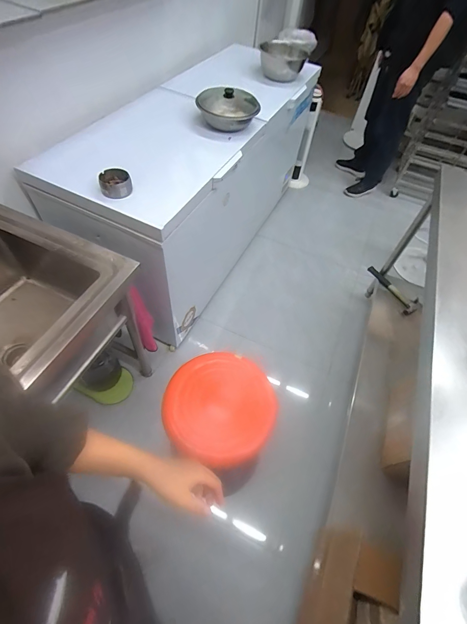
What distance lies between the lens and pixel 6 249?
0.95 m

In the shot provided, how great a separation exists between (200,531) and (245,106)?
187.5 cm

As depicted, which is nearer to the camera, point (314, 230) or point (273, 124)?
point (273, 124)

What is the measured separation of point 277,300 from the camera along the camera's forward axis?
191.2 cm

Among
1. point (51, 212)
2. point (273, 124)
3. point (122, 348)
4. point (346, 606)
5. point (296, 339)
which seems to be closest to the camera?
point (346, 606)

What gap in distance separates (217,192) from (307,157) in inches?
65.57

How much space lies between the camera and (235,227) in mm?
1496

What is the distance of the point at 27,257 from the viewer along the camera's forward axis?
0.98 meters

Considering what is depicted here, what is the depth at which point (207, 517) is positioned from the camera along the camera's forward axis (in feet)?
4.52

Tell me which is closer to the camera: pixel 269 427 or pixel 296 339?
pixel 269 427

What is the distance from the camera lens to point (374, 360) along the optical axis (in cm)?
148.5

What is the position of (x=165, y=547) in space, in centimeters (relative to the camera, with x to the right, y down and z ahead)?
(-28.3, 98.2, 127.0)

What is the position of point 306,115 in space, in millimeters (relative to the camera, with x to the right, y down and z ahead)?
(491, -1319, 2038)

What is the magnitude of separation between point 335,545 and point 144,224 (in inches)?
41.95

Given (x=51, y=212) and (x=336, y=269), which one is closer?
(x=51, y=212)

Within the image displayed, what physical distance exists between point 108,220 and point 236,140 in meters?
0.66

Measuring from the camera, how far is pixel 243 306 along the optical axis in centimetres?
178.0

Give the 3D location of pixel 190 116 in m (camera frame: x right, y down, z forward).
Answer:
(-0.175, -0.800, 1.246)

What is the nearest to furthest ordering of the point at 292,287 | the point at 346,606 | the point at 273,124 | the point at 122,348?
the point at 346,606
the point at 122,348
the point at 273,124
the point at 292,287

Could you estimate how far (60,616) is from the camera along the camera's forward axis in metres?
0.21

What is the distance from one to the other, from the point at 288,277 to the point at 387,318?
0.68 meters

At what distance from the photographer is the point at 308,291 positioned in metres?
2.00

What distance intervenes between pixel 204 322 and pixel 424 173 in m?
2.11
